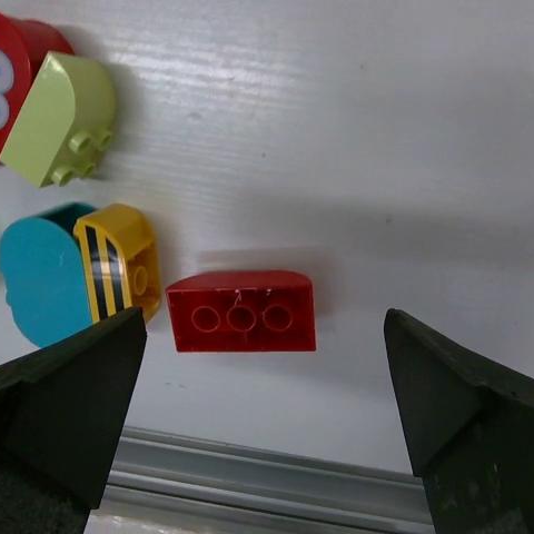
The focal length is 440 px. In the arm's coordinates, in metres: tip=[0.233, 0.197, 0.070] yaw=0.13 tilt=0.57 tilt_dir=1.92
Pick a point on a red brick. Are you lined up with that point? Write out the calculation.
Red brick: pixel (239, 313)
Going straight down, the gripper lands at: (279, 283)
Offset right in the image: about -0.018 m
Offset up in the image: about -0.015 m
Image right, in the arm's axes = (cos(yaw), sin(yaw)) = (cos(0.13), sin(0.13)) = (0.992, 0.130)
Image up, in the arm's axes = (-sin(yaw), cos(yaw)) = (-0.130, 0.992)
Move = offset right * image right + offset up * image up = -0.018 * (0.992, 0.130) + (-0.015) * (-0.130, 0.992) = (-0.016, -0.017) m
Goal = tip + move = (0.233, 0.197) + (-0.016, -0.017) = (0.217, 0.180) m
Length of the move = sqrt((-0.016)^2 + (-0.017)^2) = 0.023 m
Lined up (within 0.02 m)? 0.023 >= 0.02, so no
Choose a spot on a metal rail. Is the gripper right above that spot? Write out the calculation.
Metal rail: pixel (282, 480)
Going straight down, the gripper lands at: (279, 283)
Offset right in the image: about -0.004 m
Offset up in the image: about -0.136 m
Image right, in the arm's axes = (cos(yaw), sin(yaw)) = (cos(0.13), sin(0.13)) = (0.992, 0.130)
Image up, in the arm's axes = (-sin(yaw), cos(yaw)) = (-0.130, 0.992)
Move = offset right * image right + offset up * image up = -0.004 * (0.992, 0.130) + (-0.136) * (-0.130, 0.992) = (0.014, -0.135) m
Goal = tip + move = (0.233, 0.197) + (0.014, -0.135) = (0.247, 0.062) m
Length of the move = sqrt(0.014^2 + (-0.135)^2) = 0.136 m
Lined up (within 0.02 m)? 0.136 >= 0.02, so no
